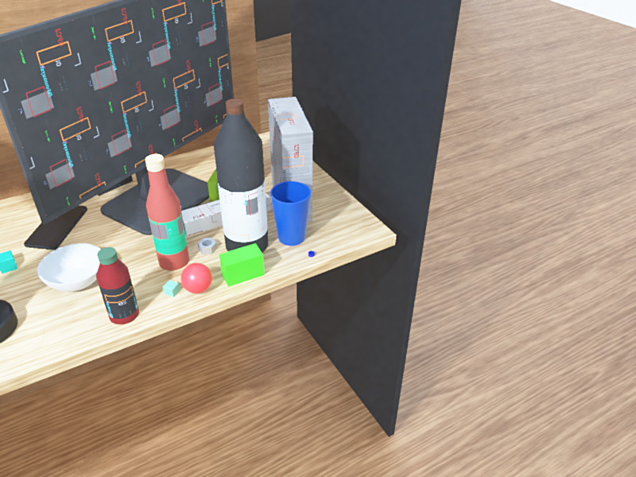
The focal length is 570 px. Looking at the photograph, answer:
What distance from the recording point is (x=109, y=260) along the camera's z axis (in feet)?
3.014

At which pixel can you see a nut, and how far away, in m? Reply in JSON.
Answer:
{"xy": [207, 246], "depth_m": 1.164}

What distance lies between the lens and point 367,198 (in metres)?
1.366

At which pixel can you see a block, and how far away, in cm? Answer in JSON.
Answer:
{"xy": [171, 288], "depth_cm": 103.5}

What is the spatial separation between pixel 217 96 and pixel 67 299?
22.42 inches

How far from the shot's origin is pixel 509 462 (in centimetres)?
163.1

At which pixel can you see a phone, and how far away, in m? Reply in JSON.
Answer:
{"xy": [55, 230], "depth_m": 1.191}

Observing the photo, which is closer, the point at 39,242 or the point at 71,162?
the point at 71,162

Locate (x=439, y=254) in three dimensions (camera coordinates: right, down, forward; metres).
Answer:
(0.503, 0.064, 2.367)

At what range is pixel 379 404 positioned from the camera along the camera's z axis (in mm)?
1676

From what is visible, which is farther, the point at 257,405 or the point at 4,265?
the point at 257,405

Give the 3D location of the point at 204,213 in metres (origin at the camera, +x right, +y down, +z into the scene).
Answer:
(-0.237, -0.052, 1.194)

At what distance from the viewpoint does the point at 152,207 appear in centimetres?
102.1

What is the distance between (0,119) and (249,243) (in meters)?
0.702

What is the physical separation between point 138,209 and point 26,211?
9.86 inches

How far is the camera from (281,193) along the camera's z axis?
115.6cm

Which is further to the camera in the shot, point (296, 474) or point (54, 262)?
point (296, 474)

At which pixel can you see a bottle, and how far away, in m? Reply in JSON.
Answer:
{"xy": [241, 180], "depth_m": 1.027}

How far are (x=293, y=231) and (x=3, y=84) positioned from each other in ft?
1.827

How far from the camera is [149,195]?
102.1cm

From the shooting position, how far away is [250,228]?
43.16 inches
